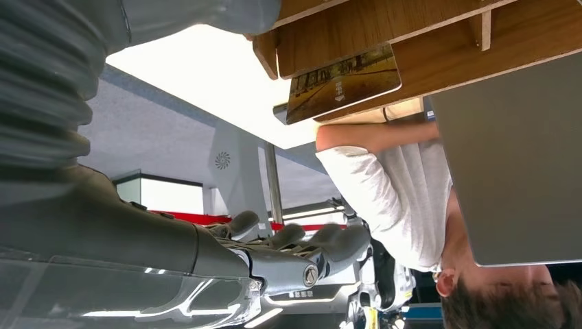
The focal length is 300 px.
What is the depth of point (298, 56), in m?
0.145
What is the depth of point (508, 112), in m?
0.240
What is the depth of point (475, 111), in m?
0.255
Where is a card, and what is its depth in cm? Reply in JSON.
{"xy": [342, 80], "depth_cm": 12.9}
